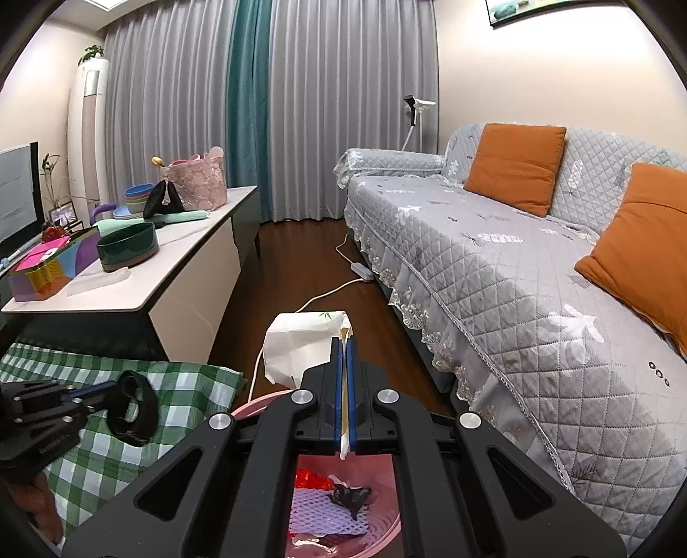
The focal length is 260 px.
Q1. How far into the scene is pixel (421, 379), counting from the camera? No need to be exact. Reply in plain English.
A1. The camera is 69 centimetres from pixel (421, 379).

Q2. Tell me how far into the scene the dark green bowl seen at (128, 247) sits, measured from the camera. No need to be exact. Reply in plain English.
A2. About 37 centimetres from the camera.

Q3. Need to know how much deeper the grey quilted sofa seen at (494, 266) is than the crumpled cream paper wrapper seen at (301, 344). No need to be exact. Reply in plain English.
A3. The grey quilted sofa seen at (494, 266) sits 17 centimetres further back.

